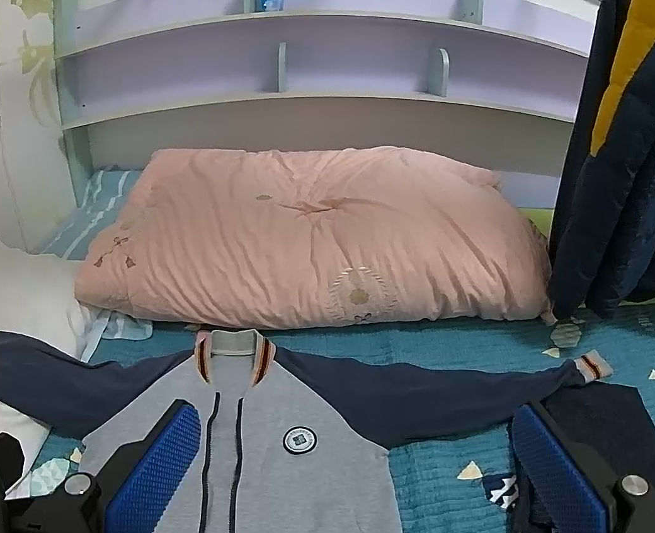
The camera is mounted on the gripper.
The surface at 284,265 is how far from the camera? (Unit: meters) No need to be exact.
0.69 m.
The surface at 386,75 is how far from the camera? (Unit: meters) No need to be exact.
1.07 m.
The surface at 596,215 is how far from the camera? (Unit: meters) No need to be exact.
0.51 m.
